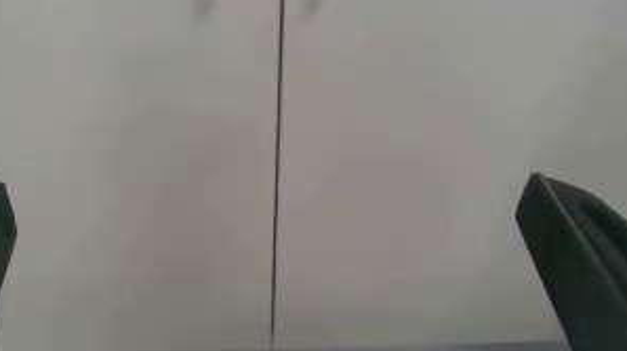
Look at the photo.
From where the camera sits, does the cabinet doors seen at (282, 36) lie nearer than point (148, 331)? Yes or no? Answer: yes
